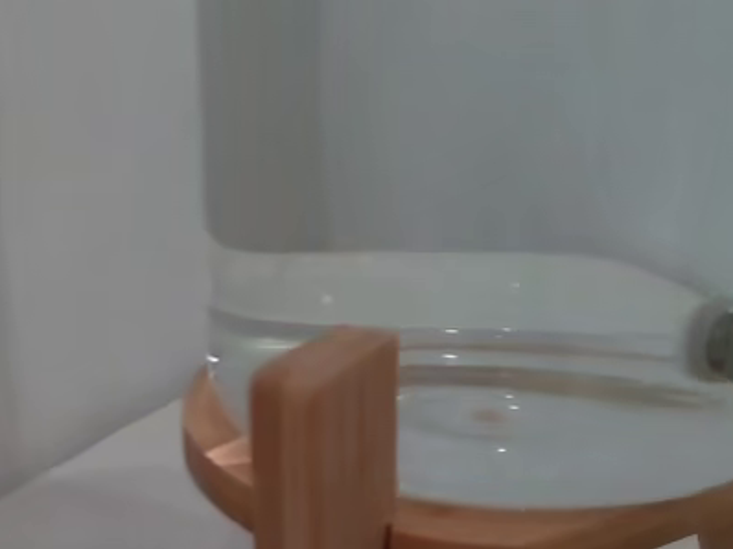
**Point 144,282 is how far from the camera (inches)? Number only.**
20.1

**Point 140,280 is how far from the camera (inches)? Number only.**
20.0

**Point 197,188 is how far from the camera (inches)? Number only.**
21.1

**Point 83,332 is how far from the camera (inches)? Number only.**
18.9

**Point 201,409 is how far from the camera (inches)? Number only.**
10.6

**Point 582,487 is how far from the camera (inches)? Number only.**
9.0

